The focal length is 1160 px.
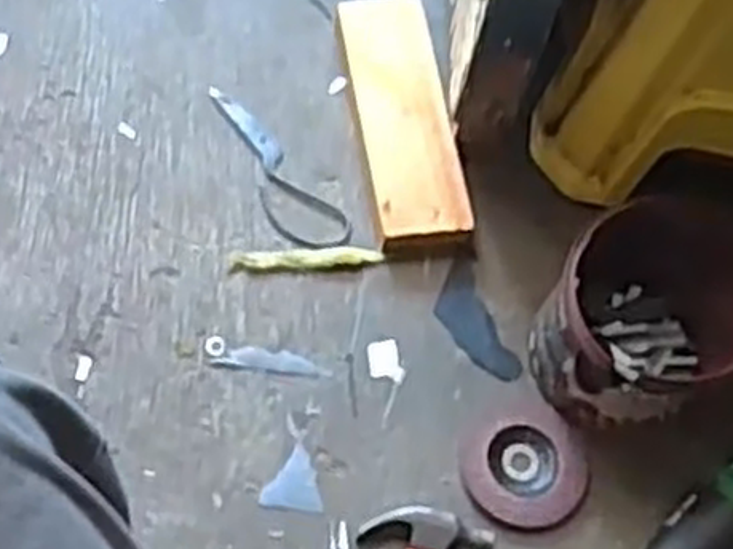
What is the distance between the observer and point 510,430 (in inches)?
36.62

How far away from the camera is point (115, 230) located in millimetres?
963

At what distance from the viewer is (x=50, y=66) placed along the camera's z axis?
1.019 m

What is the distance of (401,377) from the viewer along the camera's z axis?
944 mm

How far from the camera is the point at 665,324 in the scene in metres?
0.951

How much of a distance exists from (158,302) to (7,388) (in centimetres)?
48.0

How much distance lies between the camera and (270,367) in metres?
0.934

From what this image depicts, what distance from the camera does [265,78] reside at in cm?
104.6

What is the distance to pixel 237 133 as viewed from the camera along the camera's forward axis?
3.327 feet

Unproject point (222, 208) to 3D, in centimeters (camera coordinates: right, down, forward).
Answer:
(-12.4, -5.7, 98.6)

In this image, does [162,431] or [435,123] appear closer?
[162,431]

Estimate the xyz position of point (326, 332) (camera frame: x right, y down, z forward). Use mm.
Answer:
(-33, 47, 952)

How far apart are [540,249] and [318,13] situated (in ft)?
1.001

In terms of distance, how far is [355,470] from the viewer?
2.994ft

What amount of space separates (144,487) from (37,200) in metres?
0.265

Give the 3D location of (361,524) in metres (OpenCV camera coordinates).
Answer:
(-0.005, 0.189, 0.896)

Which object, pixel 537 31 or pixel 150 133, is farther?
pixel 150 133

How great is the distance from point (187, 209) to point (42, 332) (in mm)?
162

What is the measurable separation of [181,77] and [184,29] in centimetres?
5.3

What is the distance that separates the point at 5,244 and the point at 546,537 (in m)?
0.493
